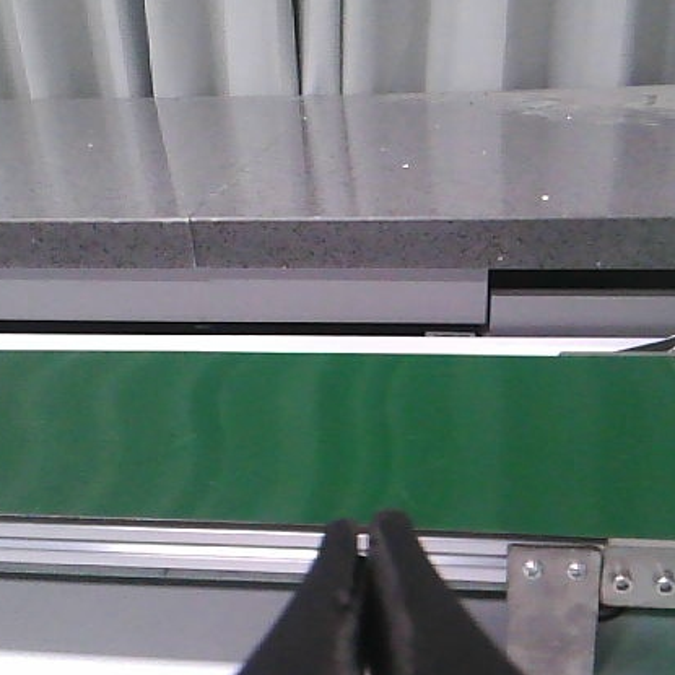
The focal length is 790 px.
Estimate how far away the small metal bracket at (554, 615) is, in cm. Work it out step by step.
True size ≈ 3.2 cm
Edge pixels: (509, 615), (597, 615)
Size in the image = 597 − 509 = 88 px
Depth = focal length × true size / size in the image = 790 × 3.2 / 88 = 28.7 cm
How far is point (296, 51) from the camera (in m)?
1.02
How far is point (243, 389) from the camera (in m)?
0.41
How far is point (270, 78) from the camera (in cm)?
102.7
